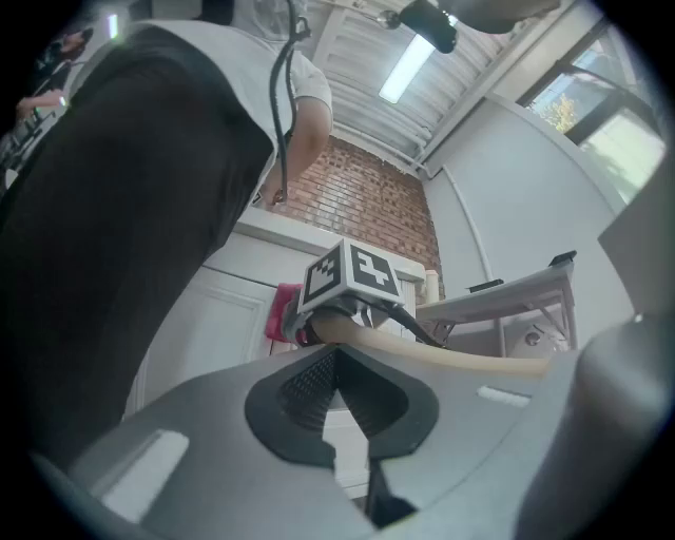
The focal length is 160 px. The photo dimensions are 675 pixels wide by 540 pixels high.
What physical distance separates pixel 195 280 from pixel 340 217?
3.150 feet

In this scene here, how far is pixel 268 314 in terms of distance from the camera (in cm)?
28.2

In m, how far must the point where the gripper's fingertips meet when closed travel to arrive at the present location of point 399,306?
0.051

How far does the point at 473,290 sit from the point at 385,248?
0.646m

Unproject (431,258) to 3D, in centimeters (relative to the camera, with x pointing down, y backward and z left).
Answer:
(-8.5, -132.1, -83.8)

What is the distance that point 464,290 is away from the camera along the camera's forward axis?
3.509ft

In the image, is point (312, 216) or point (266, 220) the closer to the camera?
point (266, 220)

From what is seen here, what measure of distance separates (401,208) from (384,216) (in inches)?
11.27

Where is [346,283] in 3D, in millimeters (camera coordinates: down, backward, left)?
(11, -112, -5)

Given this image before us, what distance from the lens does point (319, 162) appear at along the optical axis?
1.215 m

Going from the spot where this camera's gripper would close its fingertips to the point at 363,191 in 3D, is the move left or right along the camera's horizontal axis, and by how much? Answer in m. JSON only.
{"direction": "right", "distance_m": 0.198}

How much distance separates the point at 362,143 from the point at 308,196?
1.244 m

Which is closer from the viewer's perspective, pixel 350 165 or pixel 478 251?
pixel 478 251

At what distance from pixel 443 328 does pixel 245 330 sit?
120.8cm

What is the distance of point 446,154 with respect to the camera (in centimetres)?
142.8

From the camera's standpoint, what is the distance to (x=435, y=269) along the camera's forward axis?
4.230ft

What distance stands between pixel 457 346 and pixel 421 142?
87.83 inches

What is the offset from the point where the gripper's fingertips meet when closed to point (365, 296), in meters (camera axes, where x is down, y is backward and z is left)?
(-0.032, -0.009, -0.012)

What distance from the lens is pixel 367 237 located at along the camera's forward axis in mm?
1117

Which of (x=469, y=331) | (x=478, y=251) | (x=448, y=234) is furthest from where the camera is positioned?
(x=448, y=234)

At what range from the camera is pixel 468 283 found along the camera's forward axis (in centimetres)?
104.8

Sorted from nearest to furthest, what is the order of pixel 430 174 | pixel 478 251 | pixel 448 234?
1. pixel 478 251
2. pixel 448 234
3. pixel 430 174

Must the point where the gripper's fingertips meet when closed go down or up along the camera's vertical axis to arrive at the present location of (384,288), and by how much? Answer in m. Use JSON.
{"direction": "up", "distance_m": 0.037}

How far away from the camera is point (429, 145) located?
1.518 metres

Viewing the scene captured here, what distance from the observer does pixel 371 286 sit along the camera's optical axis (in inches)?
4.81

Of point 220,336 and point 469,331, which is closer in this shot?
point 220,336

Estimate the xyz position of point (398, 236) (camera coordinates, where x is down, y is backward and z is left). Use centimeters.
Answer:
(-25.8, -124.0, -48.0)
